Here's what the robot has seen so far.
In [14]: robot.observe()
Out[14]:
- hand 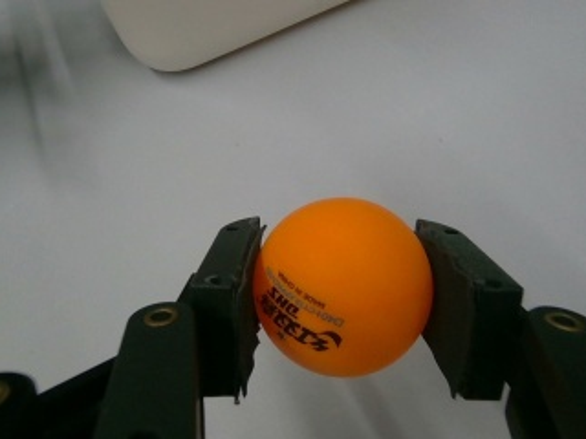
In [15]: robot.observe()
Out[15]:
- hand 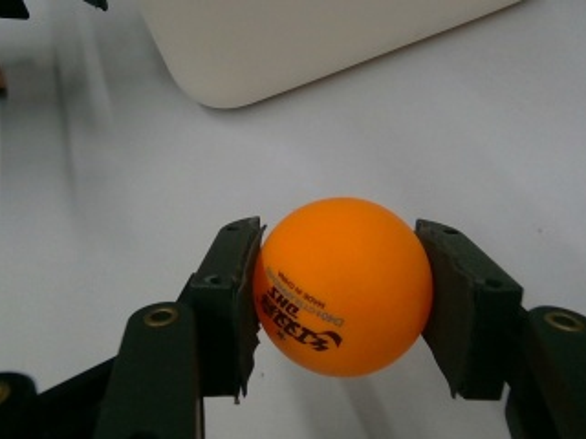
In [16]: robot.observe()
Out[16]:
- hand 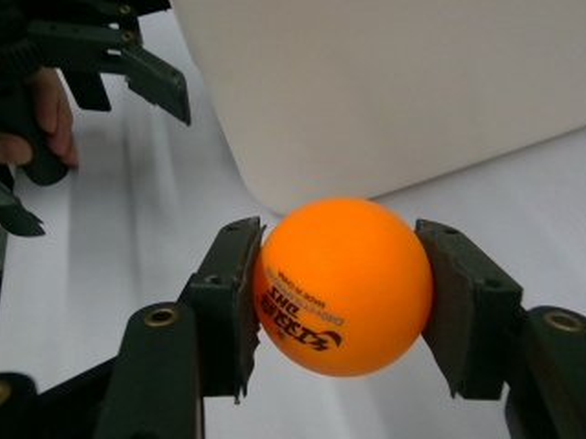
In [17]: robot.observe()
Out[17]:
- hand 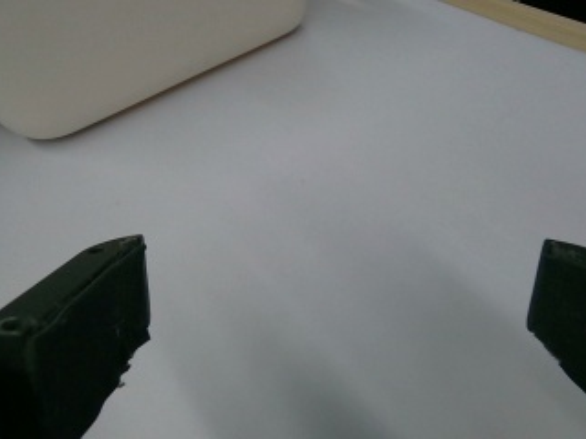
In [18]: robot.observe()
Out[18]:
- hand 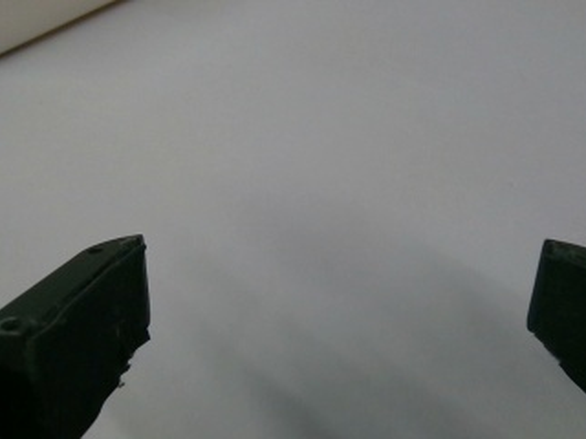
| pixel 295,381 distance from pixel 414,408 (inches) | 1.5 |
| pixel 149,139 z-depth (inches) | 8.3 |
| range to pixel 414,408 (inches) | 4.7 |
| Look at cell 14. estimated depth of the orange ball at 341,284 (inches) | 3.0 |
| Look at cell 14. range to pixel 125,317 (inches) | 6.6 |
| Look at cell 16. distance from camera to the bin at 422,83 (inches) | 6.3 |
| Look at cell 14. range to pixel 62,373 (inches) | 6.2 |
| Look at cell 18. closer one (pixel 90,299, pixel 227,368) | pixel 90,299 |
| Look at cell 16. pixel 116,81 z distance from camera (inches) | 12.8 |
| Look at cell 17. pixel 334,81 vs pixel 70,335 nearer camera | pixel 70,335 |
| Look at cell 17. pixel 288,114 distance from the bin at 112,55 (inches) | 4.4 |
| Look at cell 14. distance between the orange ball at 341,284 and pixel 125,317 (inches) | 5.0 |
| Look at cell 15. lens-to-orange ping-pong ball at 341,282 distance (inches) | 3.0 |
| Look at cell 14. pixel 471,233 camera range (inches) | 6.6 |
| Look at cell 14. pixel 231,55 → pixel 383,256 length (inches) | 8.8 |
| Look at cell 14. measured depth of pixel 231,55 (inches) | 10.2 |
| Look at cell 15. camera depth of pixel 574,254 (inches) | 6.1 |
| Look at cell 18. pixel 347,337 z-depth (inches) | 5.3 |
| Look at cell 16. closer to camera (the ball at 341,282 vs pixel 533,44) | ball at 341,282 |
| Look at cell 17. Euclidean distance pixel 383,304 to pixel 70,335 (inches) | 5.4 |
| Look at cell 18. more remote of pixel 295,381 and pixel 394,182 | pixel 394,182 |
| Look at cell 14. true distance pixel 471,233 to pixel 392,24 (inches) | 6.3 |
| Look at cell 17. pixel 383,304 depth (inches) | 6.9 |
